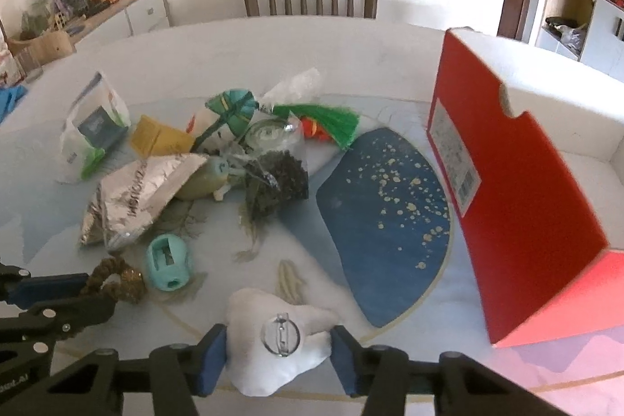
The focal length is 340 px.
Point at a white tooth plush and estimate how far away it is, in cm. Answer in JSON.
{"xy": [275, 343], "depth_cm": 13.4}
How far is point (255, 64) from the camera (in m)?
0.381
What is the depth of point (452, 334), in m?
0.180
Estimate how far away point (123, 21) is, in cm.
74.4
